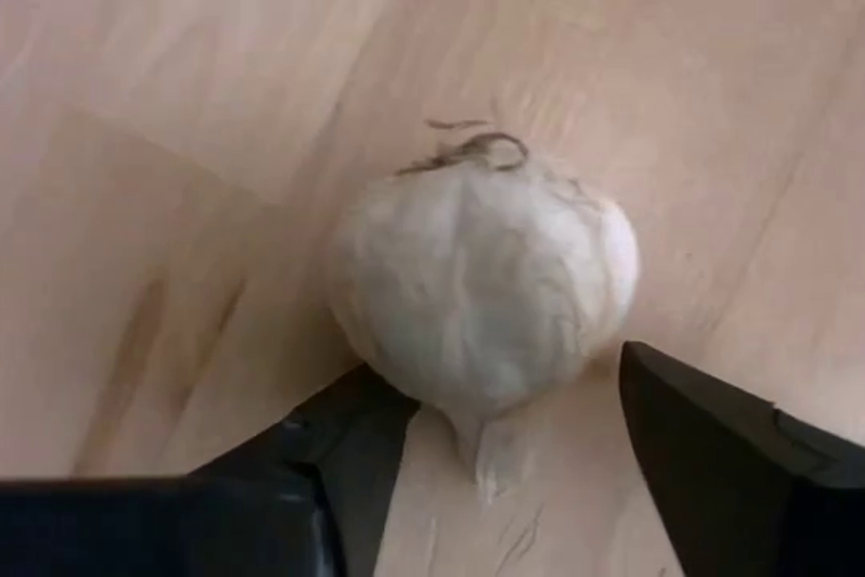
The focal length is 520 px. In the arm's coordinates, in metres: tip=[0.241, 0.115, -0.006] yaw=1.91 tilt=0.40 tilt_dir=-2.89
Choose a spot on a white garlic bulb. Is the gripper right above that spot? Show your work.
White garlic bulb: pixel (486, 289)
Where the gripper would land: (509, 379)
Error right in the picture ≈ -0.006 m
Error up in the picture ≈ 0.018 m
Picture right, in the arm's axes = (cos(yaw), sin(yaw)) = (cos(1.91), sin(1.91)) = (-0.333, 0.943)
Picture up, in the arm's axes = (-sin(yaw), cos(yaw)) = (-0.943, -0.333)
Move = error right × picture right + error up × picture up = -0.006 × (-0.333, 0.943) + 0.018 × (-0.943, -0.333) = (-0.015, -0.012) m
Target = tip + move = (0.241, 0.115) + (-0.015, -0.012) = (0.226, 0.103) m
Length of the move = √((-0.015)² + (-0.012)²) = 0.019 m
Lined up (within 0.02 m)? 0.019 < 0.02, so yes
